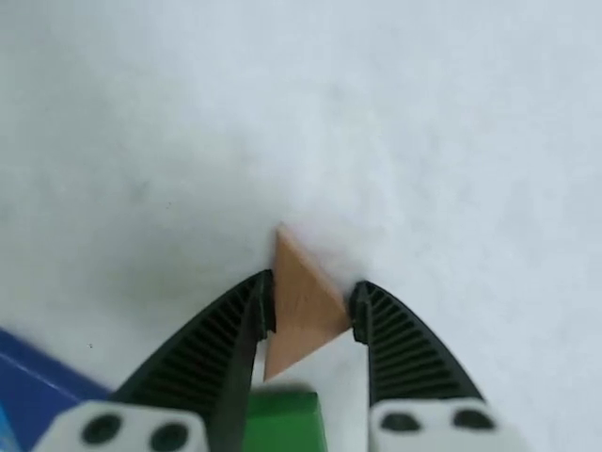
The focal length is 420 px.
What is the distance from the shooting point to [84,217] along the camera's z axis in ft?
0.423

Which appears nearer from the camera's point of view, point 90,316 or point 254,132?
point 254,132

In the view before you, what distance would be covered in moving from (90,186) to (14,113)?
0.091ft

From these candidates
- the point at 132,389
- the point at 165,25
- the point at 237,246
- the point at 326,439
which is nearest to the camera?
the point at 132,389

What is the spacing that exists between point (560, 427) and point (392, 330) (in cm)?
9.7

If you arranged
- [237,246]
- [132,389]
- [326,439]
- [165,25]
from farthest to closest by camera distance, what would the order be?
[326,439] → [237,246] → [165,25] → [132,389]

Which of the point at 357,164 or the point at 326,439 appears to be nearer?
the point at 357,164

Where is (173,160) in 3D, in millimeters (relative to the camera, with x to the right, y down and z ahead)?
(-39, -19, 122)

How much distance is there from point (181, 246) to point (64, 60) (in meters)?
0.059

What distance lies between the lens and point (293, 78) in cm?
11.3

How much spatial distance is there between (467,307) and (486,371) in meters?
0.027

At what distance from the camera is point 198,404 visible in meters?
0.083

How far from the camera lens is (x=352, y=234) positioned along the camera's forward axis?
0.129 metres

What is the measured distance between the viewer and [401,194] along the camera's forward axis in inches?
4.86

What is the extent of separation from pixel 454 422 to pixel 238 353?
0.049 m

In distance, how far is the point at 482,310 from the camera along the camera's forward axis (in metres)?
0.137

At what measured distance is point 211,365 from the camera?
0.091 meters

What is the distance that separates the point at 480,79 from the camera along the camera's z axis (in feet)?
0.366

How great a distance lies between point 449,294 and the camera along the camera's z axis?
0.443 feet

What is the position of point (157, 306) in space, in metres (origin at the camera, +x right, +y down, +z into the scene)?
(-0.050, 0.026, 0.140)

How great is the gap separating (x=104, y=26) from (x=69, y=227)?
0.060 m

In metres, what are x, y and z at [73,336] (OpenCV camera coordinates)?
(-0.081, 0.038, 0.145)

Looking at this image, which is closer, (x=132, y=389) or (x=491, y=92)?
(x=132, y=389)
